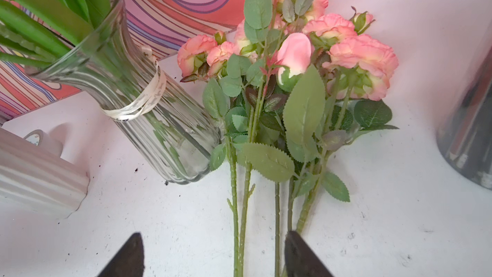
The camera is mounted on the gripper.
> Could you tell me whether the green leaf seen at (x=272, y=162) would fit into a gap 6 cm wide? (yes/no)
yes
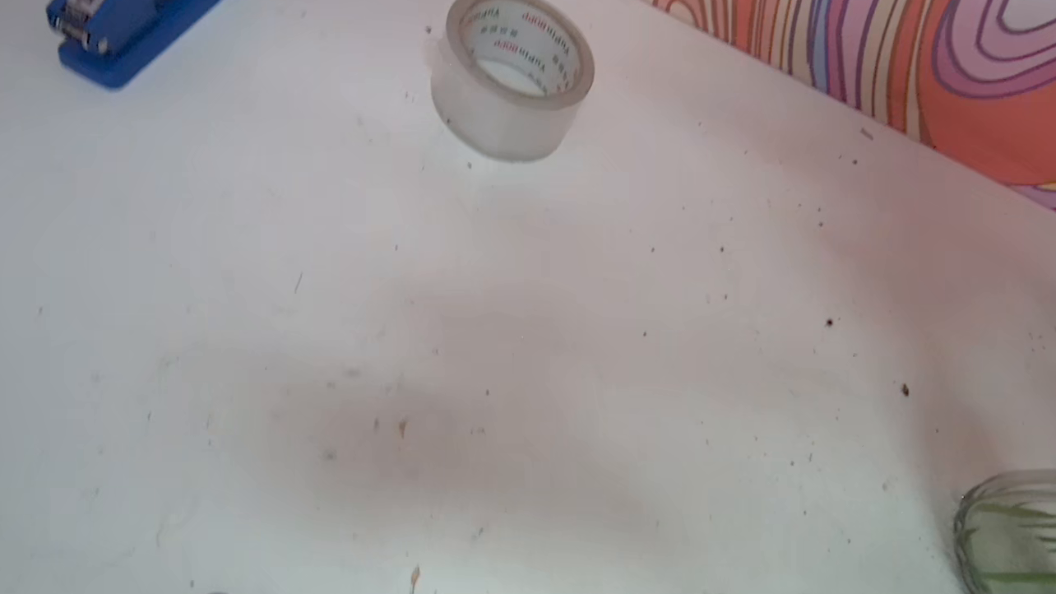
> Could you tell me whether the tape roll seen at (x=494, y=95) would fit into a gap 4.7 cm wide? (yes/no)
no
